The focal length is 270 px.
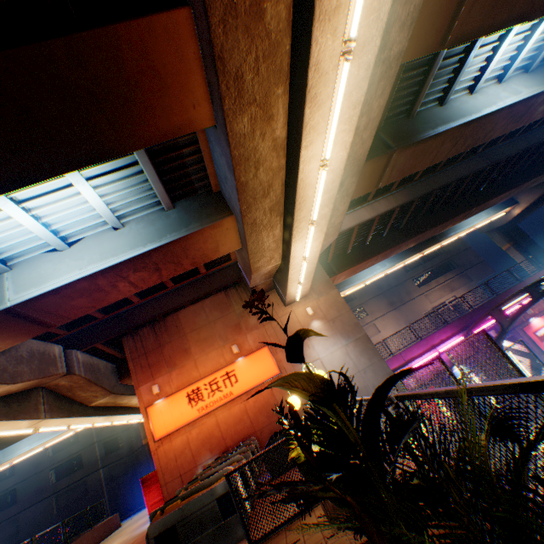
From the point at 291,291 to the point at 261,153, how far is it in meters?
8.68

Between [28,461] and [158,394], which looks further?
[28,461]

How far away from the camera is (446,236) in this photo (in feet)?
93.5

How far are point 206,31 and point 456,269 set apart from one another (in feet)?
168

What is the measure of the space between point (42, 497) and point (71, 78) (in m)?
46.4

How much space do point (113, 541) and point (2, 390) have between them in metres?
11.2

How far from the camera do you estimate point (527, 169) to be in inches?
994

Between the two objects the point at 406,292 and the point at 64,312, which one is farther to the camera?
the point at 406,292

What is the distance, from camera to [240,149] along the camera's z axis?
6.17 m

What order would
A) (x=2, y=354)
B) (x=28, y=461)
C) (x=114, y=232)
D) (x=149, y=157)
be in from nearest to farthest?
(x=149, y=157) < (x=114, y=232) < (x=2, y=354) < (x=28, y=461)

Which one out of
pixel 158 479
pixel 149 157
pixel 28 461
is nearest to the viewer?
pixel 149 157

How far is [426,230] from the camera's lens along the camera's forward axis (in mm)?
22344

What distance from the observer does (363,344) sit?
48.8 feet

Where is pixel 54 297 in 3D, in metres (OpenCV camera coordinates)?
(-6.79, 0.81, 8.50)

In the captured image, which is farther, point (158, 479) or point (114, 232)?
point (158, 479)

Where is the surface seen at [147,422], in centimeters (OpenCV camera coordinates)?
(-609, 738, 1330)

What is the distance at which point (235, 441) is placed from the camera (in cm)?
1291

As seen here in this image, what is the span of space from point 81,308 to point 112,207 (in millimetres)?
3803

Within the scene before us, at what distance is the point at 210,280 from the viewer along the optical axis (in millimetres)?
16734

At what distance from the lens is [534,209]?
100.0ft

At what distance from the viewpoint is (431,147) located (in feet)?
38.4

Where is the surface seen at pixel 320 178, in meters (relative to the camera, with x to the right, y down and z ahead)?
(1.30, -2.52, 7.38)

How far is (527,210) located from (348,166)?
3517 centimetres
